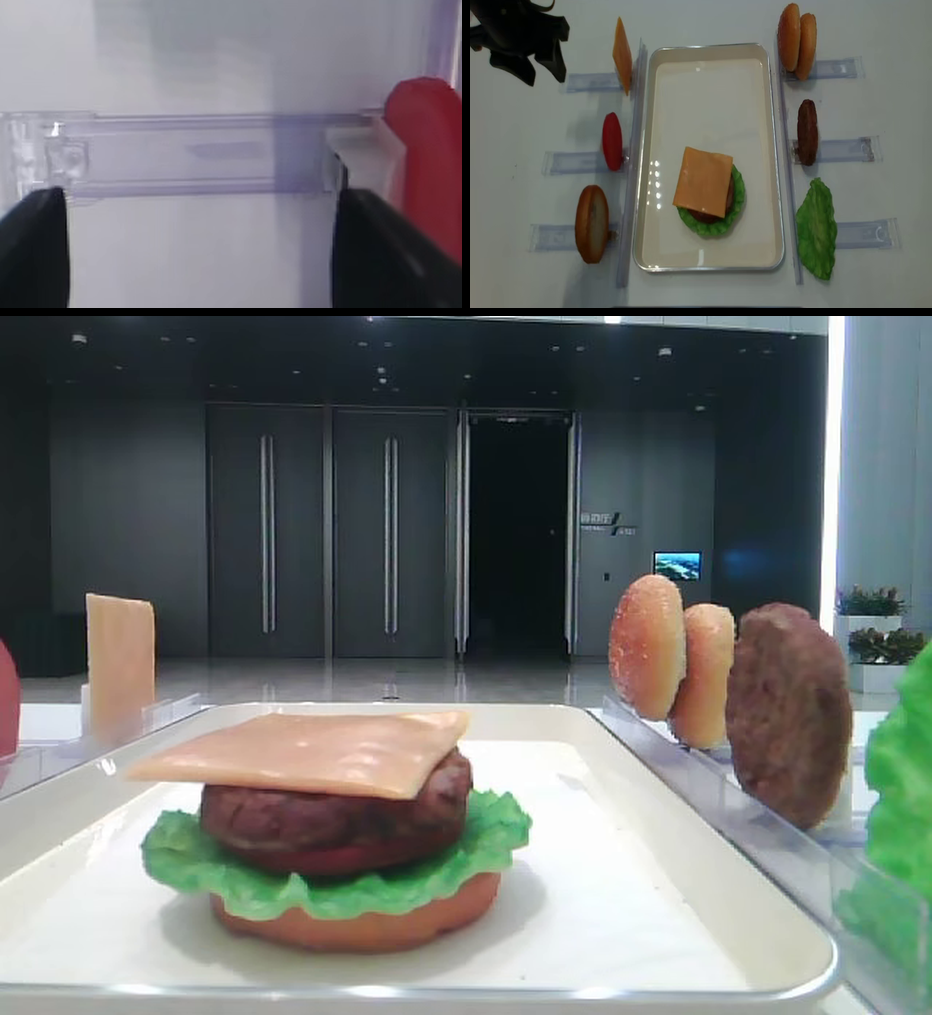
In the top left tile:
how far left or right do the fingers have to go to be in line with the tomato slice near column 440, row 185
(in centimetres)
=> 7.3 right
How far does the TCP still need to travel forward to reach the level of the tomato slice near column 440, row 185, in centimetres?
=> 7.2
